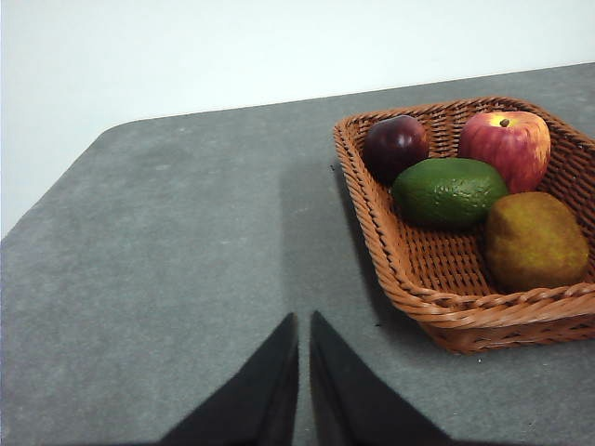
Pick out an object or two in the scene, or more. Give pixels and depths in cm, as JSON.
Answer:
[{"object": "golden fruit", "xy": [535, 240], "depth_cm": 25.9}, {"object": "green fruit", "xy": [448, 192], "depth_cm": 31.0}, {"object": "wicker basket", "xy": [437, 297], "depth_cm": 21.6}, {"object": "dark red fruit", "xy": [395, 143], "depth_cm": 37.7}, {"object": "red-and-yellow apple", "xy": [504, 145], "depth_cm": 32.7}]

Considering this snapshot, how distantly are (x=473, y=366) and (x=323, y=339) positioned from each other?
6.96 inches

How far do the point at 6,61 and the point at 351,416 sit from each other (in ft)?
2.55

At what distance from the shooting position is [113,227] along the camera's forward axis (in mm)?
416

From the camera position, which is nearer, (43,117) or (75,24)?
(75,24)

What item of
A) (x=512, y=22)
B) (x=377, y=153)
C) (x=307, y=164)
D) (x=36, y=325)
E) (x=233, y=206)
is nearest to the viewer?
(x=36, y=325)

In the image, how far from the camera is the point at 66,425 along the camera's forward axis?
239 millimetres

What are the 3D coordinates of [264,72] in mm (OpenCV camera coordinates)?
(-64, -242, 673)

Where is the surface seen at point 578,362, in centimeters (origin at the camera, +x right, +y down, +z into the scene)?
(15.4, 7.8, 23.8)

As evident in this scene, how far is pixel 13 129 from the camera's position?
69.0cm

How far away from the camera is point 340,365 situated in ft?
0.29

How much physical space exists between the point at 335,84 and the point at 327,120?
11.2 centimetres

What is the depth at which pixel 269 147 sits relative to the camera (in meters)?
0.55

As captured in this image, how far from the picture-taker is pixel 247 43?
64.9cm

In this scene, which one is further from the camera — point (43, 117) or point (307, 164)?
point (43, 117)

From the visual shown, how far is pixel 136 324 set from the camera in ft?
0.98

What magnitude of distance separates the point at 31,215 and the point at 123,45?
1.043 ft

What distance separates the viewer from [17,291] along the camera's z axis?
1.138ft
